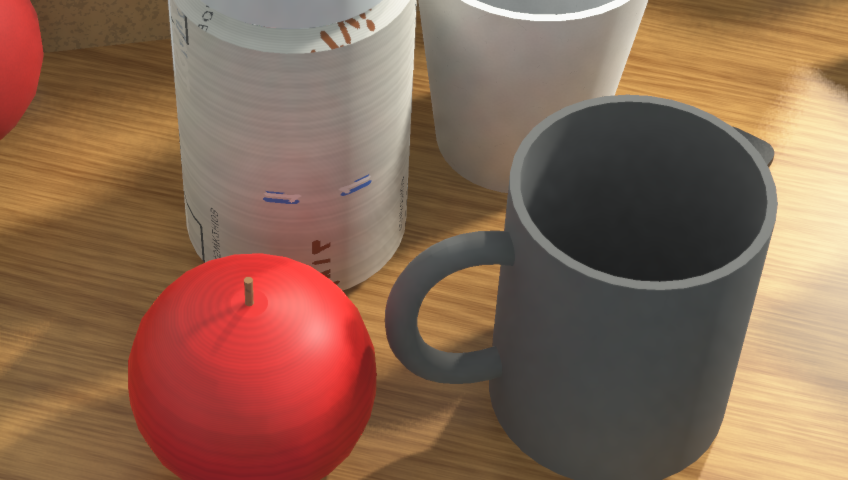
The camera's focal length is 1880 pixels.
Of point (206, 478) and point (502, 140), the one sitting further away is point (502, 140).
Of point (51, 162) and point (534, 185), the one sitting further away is point (51, 162).
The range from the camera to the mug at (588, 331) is 0.537 metres.
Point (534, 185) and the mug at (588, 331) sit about 0.058 metres from each other.
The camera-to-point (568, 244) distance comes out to 0.611 metres.
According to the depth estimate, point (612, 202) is 0.601 metres from the camera.
